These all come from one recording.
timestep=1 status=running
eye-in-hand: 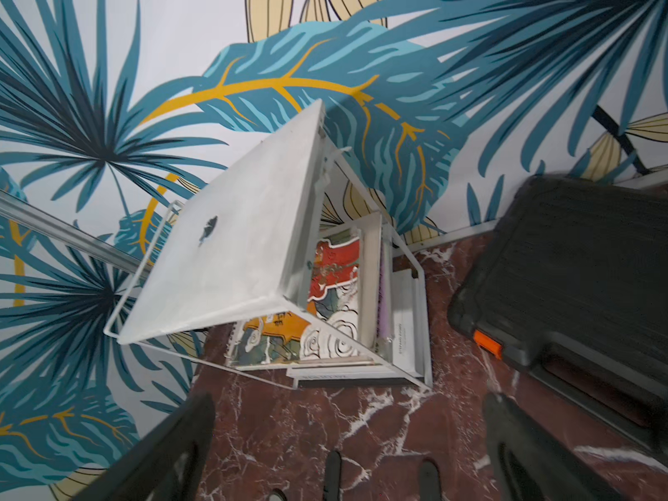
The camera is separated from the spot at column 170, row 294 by 315 millimetres.
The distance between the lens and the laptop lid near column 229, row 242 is 276 millimetres.
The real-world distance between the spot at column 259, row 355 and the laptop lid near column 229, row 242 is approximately 212 millimetres.
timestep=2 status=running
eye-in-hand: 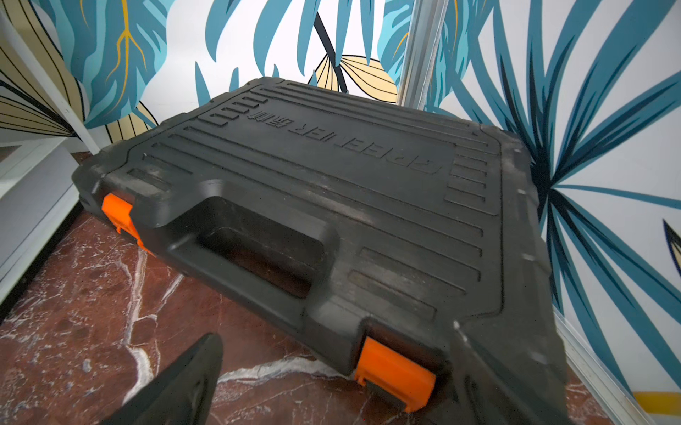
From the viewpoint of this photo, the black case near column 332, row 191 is 185 millimetres away.
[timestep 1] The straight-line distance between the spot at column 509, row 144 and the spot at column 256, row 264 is 431 millimetres.
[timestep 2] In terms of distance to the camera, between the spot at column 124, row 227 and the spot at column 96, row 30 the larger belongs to the spot at column 96, row 30.
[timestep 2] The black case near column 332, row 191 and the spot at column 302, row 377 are 127 millimetres apart.
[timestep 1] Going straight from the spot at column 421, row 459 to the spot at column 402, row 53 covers 536 millimetres.
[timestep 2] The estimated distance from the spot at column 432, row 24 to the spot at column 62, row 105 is 489 millimetres.
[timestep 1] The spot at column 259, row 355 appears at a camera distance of 423 millimetres.
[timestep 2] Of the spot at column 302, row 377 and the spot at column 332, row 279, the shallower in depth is the spot at column 332, row 279.
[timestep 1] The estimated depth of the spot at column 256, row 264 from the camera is 222 millimetres.
